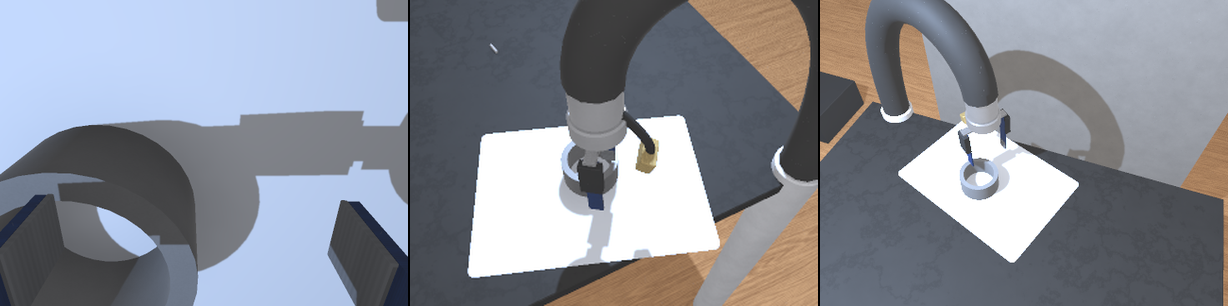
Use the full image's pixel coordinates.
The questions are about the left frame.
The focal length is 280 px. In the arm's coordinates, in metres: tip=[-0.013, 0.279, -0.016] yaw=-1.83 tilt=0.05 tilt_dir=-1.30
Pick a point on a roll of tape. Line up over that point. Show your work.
Roll of tape: at (114, 185)
Going straight down, the gripper lands at: (193, 153)
Gap right in the image: about -0.028 m
Gap up in the image: about 0.010 m, after correcting for the viewing angle (in raw pixels, the point is below the landing spot)
Image right, in the arm's axes = (cos(yaw), sin(yaw)) = (cos(-1.83), sin(-1.83)) = (-0.256, -0.967)
Image up, in the arm's axes = (-sin(yaw), cos(yaw)) = (0.967, -0.256)
Move = gap right * image right + gap up * image up = -0.028 * (-0.256, -0.967) + 0.010 * (0.967, -0.256) = (0.017, 0.025) m
Goal = tip + move = (-0.013, 0.279) + (0.017, 0.025) = (0.004, 0.304) m
Length of the move = sqrt(0.017^2 + 0.025^2) = 0.030 m
Lined up already (within 0.02 m)? 0.030 >= 0.02, so no
